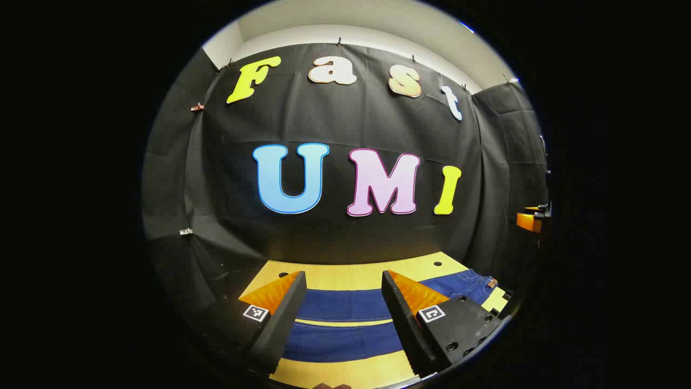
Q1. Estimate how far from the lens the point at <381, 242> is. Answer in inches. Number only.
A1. 31.8

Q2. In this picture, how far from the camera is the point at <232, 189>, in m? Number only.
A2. 0.681

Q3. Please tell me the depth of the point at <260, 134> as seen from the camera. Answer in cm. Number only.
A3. 64.2

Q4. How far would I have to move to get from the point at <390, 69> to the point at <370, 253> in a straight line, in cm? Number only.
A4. 110.1

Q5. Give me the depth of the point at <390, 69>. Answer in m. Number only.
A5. 0.650

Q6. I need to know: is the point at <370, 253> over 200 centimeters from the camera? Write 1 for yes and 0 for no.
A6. 0

